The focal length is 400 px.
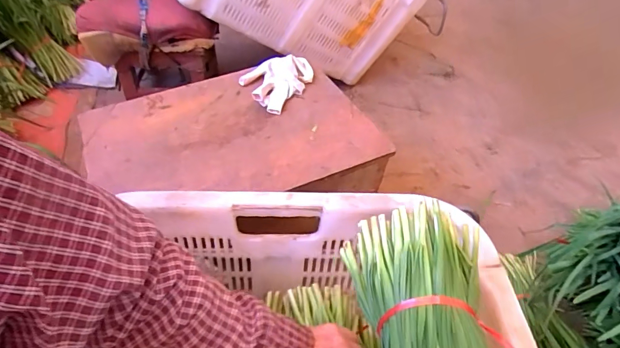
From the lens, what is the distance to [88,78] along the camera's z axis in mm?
1147

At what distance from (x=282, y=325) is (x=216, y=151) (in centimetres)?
29.7

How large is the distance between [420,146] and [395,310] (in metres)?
0.809

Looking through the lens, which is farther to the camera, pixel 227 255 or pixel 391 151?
pixel 391 151

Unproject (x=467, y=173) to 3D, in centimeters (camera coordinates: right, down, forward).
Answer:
(40.2, -0.1, 101.4)

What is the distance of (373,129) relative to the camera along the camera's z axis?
2.200ft

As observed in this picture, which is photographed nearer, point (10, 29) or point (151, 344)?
point (151, 344)

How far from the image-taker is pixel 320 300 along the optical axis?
1.712ft

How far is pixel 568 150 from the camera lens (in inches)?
42.16

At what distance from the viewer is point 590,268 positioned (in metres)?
0.602

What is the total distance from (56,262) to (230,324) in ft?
0.640

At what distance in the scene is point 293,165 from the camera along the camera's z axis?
619 mm

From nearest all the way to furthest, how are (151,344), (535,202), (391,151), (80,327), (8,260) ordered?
(8,260), (80,327), (151,344), (391,151), (535,202)

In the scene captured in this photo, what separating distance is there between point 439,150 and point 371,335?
0.622 metres

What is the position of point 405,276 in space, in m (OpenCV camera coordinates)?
(0.079, 0.085, 0.330)

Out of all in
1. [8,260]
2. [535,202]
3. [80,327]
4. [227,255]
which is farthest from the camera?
[535,202]

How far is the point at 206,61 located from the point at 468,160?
72.7cm

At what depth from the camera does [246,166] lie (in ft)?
2.011

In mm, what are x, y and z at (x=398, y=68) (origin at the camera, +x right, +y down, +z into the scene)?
(295, -352, 1318)

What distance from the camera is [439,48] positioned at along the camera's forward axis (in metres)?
1.529

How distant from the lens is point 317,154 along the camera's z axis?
63.7 centimetres

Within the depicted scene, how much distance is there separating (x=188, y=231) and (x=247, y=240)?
0.073 meters
